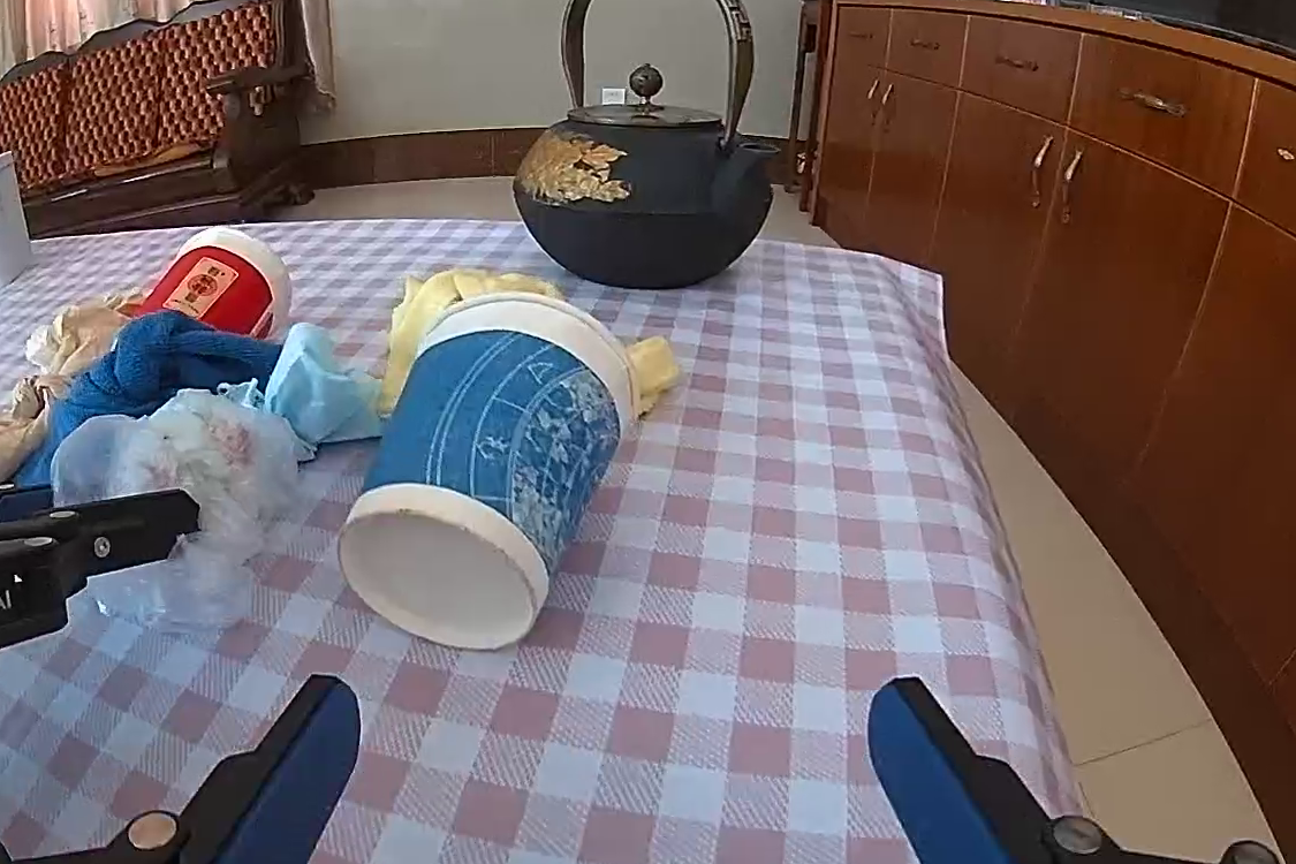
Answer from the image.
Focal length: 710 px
Which is further into the scene, the blue cloth near 165,353 or the blue paper cup?
blue cloth
What's the blue paper cup's width? (in cm) A rough figure will do.
6
How much does the blue paper cup measure along its longest side? (in cm) A rough figure will do.
10
Which one is more in the foreground, the black cast-iron teapot or the plastic bag?
plastic bag
